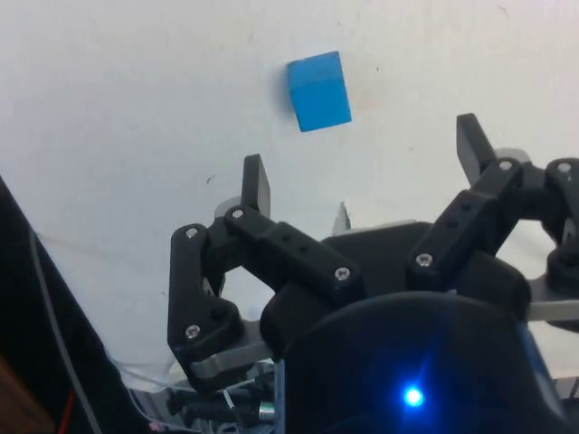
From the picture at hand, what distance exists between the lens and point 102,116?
56.5 cm

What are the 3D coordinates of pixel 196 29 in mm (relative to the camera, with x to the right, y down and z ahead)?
(-86, -180, 505)

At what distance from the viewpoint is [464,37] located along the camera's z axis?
0.514m

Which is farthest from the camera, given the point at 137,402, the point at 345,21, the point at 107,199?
the point at 137,402

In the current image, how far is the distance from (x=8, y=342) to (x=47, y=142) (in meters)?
0.544

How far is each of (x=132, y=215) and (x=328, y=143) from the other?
9.88 inches

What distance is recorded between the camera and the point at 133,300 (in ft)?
2.502

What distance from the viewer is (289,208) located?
653mm

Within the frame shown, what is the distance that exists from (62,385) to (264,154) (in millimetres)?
761

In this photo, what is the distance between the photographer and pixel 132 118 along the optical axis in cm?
56.7

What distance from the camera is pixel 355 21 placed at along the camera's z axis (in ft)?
1.646

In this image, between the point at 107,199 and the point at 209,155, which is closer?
the point at 209,155

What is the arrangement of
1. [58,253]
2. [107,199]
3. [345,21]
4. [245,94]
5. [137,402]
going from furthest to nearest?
[137,402] → [58,253] → [107,199] → [245,94] → [345,21]

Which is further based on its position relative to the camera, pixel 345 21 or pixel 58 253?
pixel 58 253

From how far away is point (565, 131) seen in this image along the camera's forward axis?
0.587 meters

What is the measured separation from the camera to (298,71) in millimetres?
508

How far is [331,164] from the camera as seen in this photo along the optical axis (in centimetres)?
61.0

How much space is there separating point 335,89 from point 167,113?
7.09 inches

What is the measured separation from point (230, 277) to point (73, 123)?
27.9 centimetres

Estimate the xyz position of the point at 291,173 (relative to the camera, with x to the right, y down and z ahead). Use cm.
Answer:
(0.0, -6.0, 61.6)

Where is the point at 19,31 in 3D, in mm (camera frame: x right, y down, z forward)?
(-247, -178, 504)

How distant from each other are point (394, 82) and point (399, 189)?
0.448 feet

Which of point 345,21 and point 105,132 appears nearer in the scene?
point 345,21
